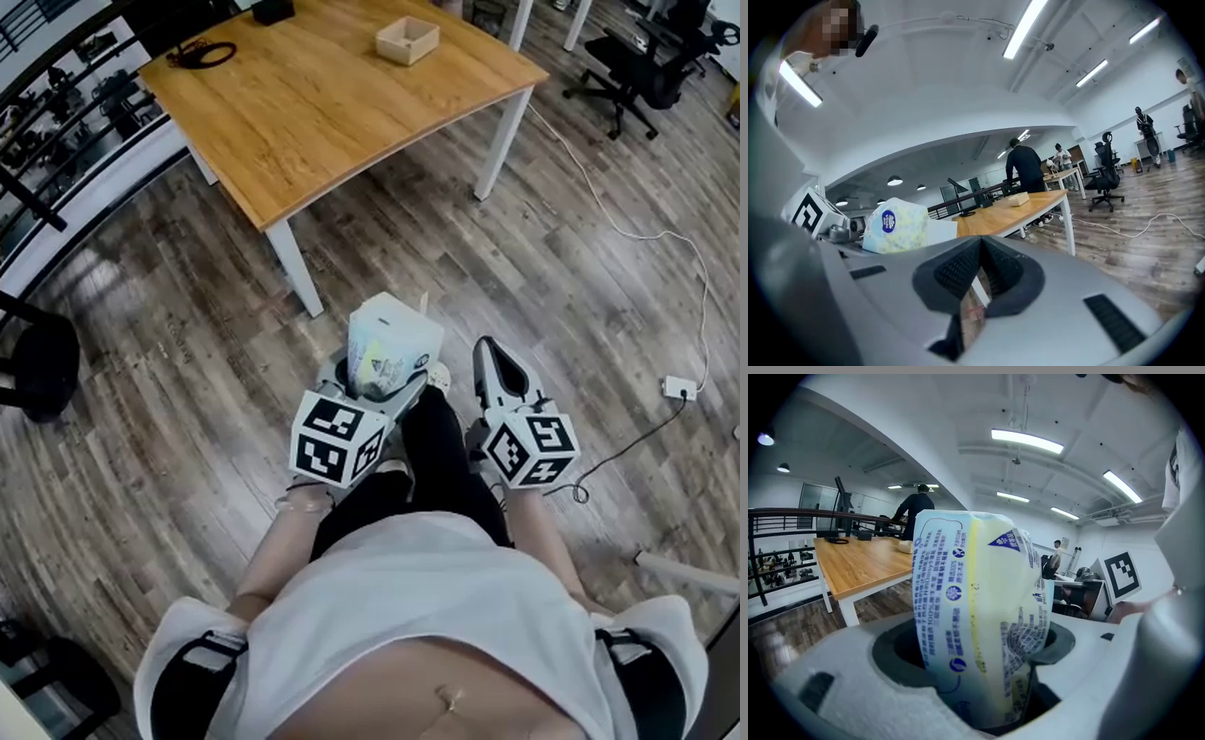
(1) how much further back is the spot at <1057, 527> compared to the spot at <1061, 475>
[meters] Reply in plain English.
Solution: Along the optical axis, the spot at <1057, 527> is offset behind the spot at <1061, 475> by 2.32 meters.
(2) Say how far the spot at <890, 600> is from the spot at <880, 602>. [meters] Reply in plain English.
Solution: The spot at <890, 600> and the spot at <880, 602> sit about 0.14 meters from each other.
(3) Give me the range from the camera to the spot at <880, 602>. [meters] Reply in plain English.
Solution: The spot at <880, 602> lies at roughly 1.05 meters from the camera.
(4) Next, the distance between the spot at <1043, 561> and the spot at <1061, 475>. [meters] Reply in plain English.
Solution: The spot at <1043, 561> and the spot at <1061, 475> sit about 3.52 meters from each other.
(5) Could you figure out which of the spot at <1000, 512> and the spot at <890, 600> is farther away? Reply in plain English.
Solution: In terms of distance to the camera, between the spot at <1000, 512> and the spot at <890, 600> the larger belongs to the spot at <1000, 512>.
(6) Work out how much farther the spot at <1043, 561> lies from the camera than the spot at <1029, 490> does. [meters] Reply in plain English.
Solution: The spot at <1043, 561> is farther from the camera than the spot at <1029, 490> by 0.96 meters.
